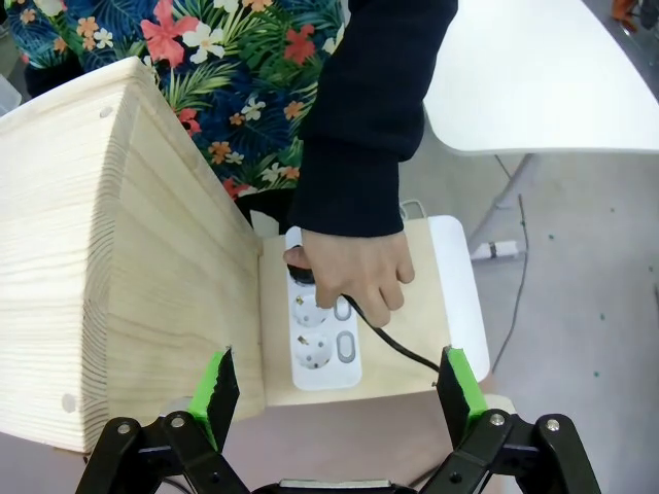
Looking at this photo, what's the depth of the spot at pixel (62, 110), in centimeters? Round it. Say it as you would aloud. Sixteen centimetres
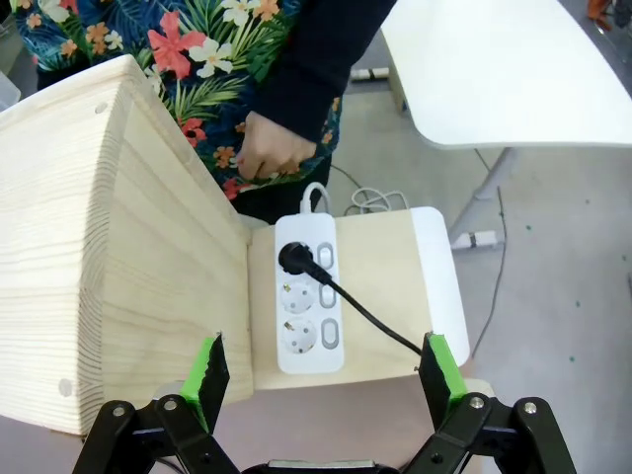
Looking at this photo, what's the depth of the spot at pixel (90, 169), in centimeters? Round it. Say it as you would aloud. Fourteen centimetres
